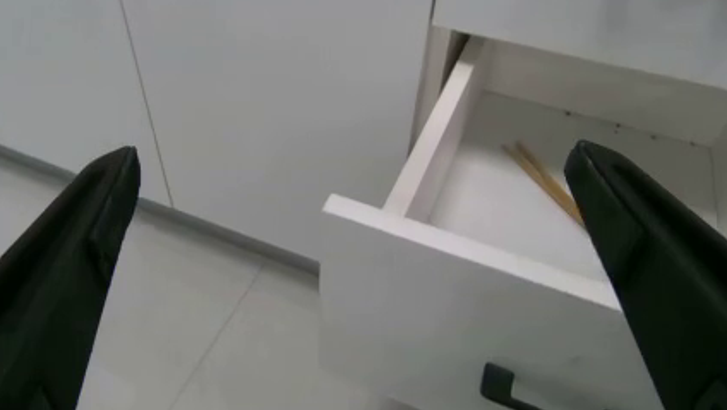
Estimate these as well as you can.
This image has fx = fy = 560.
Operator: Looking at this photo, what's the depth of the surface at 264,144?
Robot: 72.2 cm.
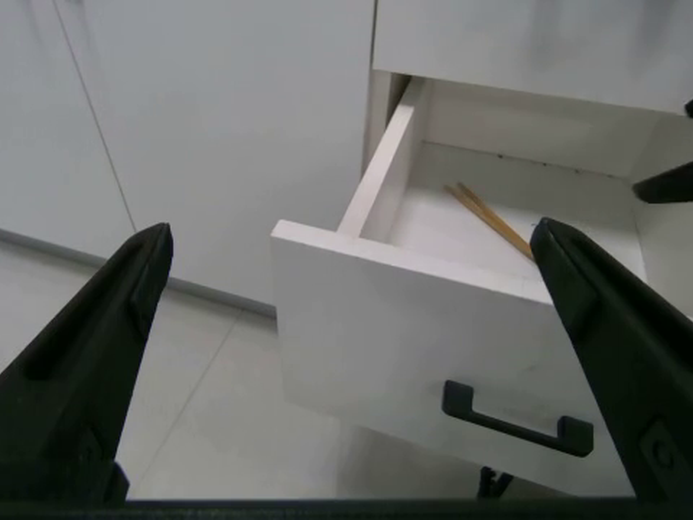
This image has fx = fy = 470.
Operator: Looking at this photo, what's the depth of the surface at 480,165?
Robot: 66.5 cm.
